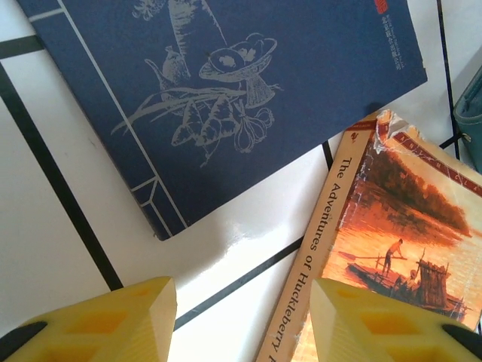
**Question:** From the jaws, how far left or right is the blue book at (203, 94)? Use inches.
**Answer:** 0.5 inches to the left.

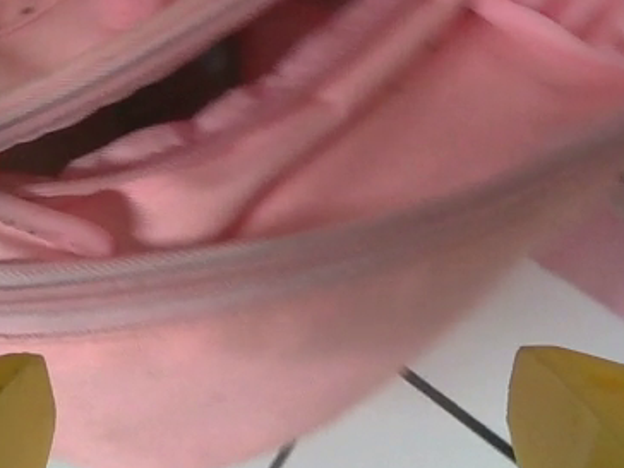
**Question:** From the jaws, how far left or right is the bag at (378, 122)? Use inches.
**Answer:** 0.9 inches to the right.

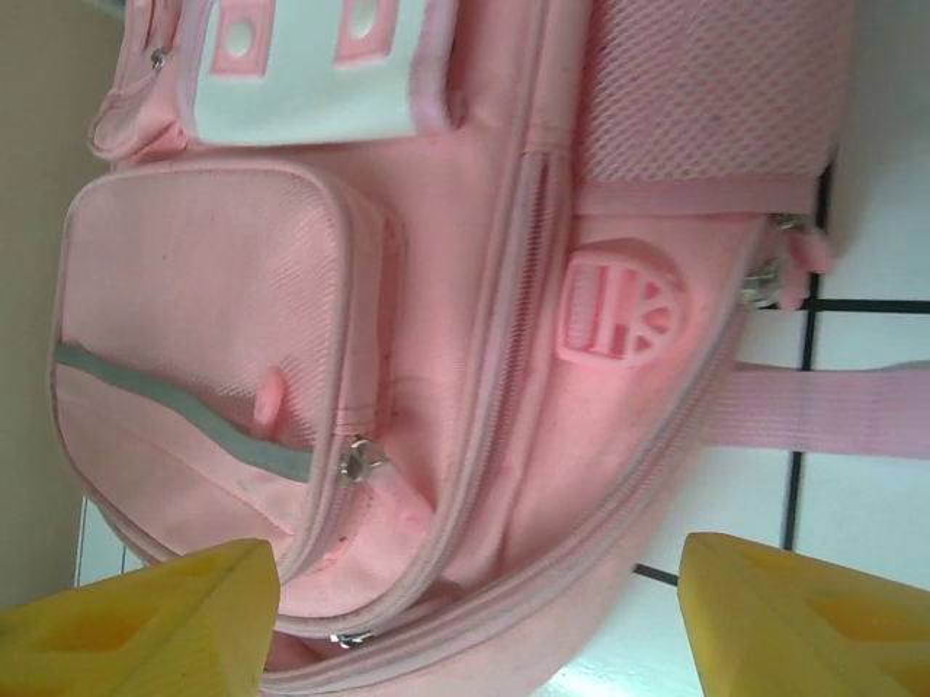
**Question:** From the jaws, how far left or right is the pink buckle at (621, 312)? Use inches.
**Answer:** 1.7 inches to the right.

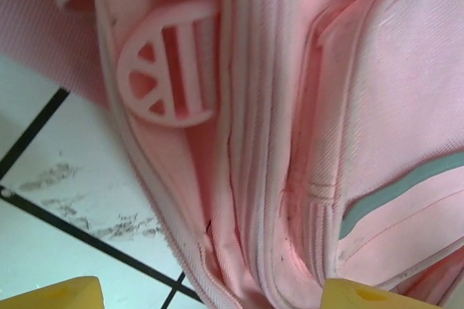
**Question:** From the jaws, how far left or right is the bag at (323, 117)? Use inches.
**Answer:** 1.5 inches to the right.

